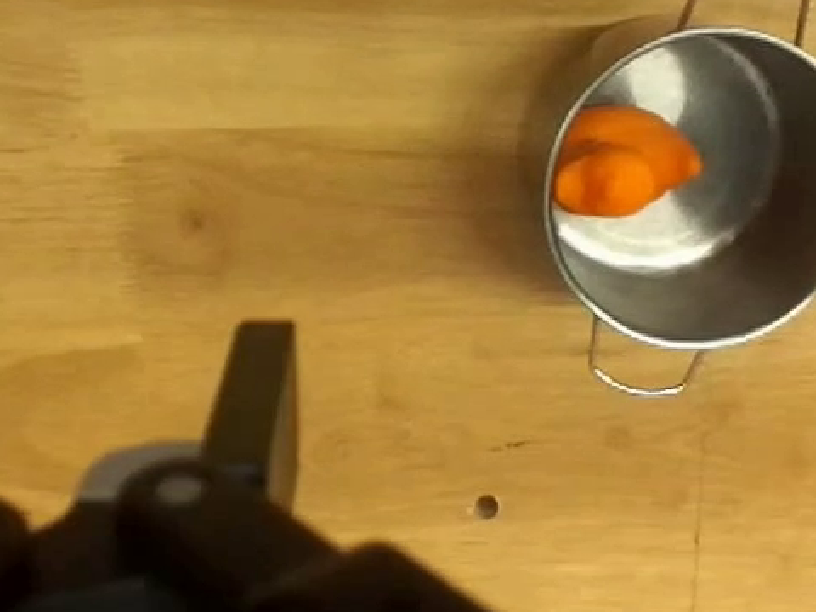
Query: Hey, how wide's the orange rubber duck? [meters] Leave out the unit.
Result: 0.048
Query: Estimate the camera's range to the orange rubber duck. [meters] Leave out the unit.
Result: 0.393
